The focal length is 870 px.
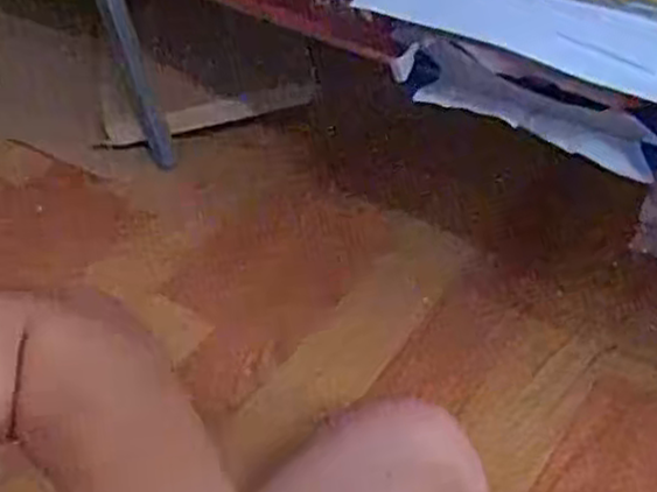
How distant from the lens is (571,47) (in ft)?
1.54

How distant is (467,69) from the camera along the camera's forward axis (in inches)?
22.49

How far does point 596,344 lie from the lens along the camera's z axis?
0.76 meters

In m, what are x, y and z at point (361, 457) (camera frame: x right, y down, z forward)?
(0.024, 0.137, 0.583)

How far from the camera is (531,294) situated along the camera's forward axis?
0.80m

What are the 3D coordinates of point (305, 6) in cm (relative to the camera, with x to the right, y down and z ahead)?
(-1.7, -19.3, 69.1)

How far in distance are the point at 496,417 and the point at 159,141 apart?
0.48 m

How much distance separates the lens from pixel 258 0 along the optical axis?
28.50 inches

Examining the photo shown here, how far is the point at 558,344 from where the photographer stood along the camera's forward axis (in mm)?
771

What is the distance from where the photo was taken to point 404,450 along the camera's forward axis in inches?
23.01

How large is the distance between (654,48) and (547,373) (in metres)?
0.37

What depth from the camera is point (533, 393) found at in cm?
75.0

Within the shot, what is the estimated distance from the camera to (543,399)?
2.444ft

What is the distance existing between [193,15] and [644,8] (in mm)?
454

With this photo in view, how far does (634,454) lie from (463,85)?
0.33 meters

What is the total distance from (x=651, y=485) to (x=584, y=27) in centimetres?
39.3

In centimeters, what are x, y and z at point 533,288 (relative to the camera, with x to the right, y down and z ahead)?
(19.5, 4.0, 80.3)
